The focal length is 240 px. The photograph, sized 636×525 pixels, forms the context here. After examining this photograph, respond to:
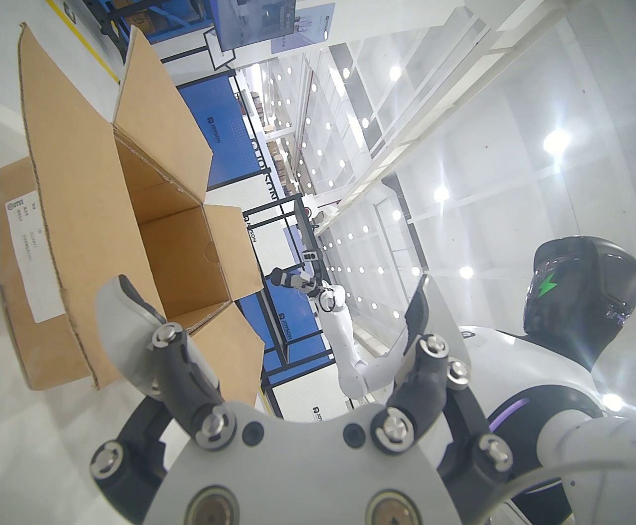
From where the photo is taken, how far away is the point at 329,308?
0.819m

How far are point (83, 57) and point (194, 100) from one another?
173.3 cm

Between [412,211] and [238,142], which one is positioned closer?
[238,142]

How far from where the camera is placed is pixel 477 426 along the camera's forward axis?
68 mm

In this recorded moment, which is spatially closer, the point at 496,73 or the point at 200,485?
the point at 200,485

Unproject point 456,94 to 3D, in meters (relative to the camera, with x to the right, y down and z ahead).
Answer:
(2.751, -3.114, 4.073)

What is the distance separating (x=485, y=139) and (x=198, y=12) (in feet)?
15.393

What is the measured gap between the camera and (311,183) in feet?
24.539

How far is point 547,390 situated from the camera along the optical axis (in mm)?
313

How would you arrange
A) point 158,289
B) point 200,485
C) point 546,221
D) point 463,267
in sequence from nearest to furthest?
1. point 200,485
2. point 158,289
3. point 546,221
4. point 463,267

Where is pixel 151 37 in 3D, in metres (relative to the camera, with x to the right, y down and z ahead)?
(-1.666, -2.509, 2.367)

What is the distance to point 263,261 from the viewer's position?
327.2 cm

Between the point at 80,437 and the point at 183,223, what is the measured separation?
15.80 inches

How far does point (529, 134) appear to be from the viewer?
11.496ft

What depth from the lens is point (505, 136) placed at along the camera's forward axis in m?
3.783

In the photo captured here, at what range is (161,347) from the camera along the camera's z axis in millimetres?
75

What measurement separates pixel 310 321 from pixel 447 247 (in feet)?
12.037

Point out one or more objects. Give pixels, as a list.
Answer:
- white paper label [22, 248]
